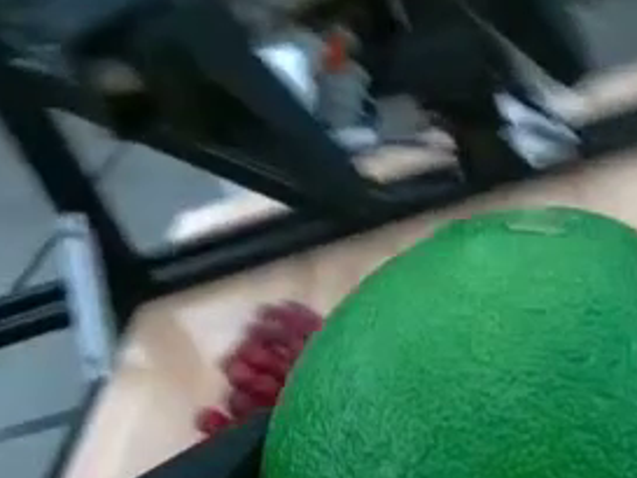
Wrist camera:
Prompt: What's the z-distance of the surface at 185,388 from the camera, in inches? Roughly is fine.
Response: 24 in

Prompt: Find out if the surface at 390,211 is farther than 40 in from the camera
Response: no

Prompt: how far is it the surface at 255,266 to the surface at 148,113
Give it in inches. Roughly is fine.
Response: 19 in

